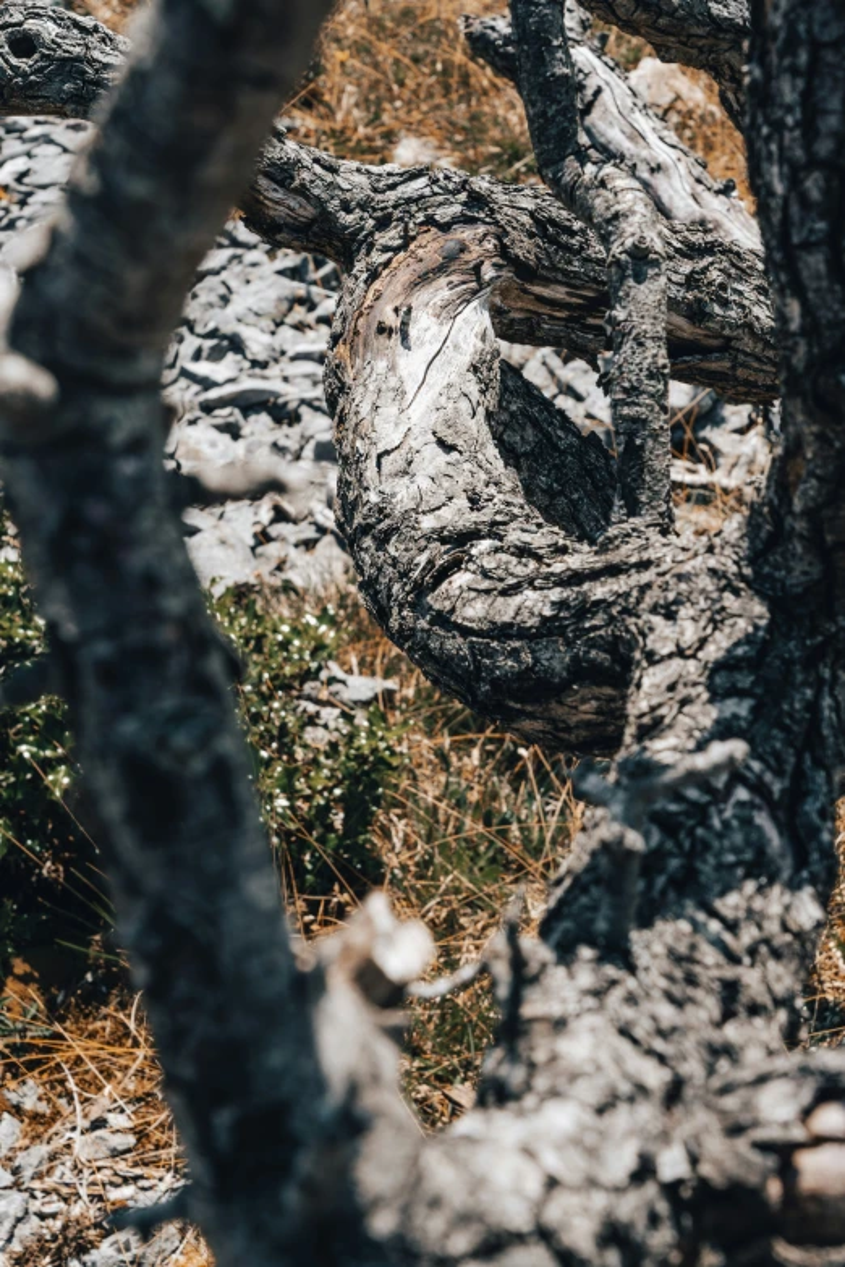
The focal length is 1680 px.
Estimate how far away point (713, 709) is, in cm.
124.9
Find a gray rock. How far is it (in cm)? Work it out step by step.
Position in the image: (246, 394)
Opposite edges: (199, 400), (290, 389)
Apparent size = √((290 - 199)² + (400 - 389)²) = 92 px
Real size ≈ 13.6 cm
Distance from the camera = focal length · real size / apparent size = 1680 · 13.6 / 92 = 248.3 cm
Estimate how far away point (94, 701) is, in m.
1.043
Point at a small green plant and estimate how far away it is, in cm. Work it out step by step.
Position in the image: (311, 741)
Opposite edges: (266, 596), (350, 897)
Apparent size = √((350 - 266)² + (897 - 596)²) = 313 px
Real size ≈ 37.1 cm
Distance from the camera = focal length · real size / apparent size = 1680 · 37.1 / 313 = 199.1 cm
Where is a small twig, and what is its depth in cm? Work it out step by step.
Position in the image: (656, 782)
Opposite edges: (580, 800), (747, 754)
Apparent size = √((747 - 580)² + (800 - 754)²) = 173 px
Real size ≈ 11.8 cm
Distance from the camera = focal length · real size / apparent size = 1680 · 11.8 / 173 = 114.6 cm
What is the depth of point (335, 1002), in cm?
107.1
